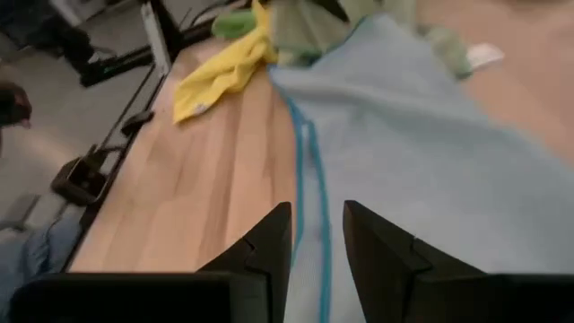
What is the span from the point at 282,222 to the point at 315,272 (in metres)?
0.14

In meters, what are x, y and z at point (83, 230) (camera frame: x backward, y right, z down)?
(-0.341, -0.242, 0.079)

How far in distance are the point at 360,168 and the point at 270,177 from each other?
3.49 inches

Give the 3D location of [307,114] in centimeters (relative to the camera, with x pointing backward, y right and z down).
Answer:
(-33.8, 2.1, -5.6)

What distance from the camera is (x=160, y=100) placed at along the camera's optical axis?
513 millimetres

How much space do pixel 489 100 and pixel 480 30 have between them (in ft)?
0.41

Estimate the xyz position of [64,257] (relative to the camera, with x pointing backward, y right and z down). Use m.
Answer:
(-0.323, -0.252, 0.106)

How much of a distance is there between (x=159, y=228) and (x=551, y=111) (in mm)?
367

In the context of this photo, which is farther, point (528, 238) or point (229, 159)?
point (229, 159)

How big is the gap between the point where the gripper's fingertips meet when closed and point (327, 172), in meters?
0.16

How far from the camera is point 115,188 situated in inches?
14.78

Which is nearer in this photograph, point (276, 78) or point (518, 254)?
point (518, 254)

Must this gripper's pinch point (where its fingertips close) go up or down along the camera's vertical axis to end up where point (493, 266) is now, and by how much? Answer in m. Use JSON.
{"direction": "down", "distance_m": 0.042}

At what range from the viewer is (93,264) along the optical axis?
29.8cm

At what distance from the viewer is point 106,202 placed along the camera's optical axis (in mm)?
362

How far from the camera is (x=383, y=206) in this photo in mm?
227

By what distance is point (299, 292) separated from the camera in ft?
0.67

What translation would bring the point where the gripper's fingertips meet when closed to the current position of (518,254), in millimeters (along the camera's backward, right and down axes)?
(-59, 123, 35)

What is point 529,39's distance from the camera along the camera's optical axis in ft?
0.97

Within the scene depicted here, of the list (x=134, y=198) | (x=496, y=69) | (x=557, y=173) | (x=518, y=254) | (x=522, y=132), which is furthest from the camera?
(x=134, y=198)

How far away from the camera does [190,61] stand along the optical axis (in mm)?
593

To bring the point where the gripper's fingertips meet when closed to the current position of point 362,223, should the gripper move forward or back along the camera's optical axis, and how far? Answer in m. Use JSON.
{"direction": "back", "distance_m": 0.025}

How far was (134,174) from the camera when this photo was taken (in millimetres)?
382

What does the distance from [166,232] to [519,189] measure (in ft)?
0.99

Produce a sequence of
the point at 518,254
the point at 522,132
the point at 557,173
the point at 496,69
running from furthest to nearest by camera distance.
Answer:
the point at 496,69
the point at 522,132
the point at 557,173
the point at 518,254

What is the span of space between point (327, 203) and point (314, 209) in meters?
0.01

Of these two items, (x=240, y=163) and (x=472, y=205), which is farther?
(x=240, y=163)
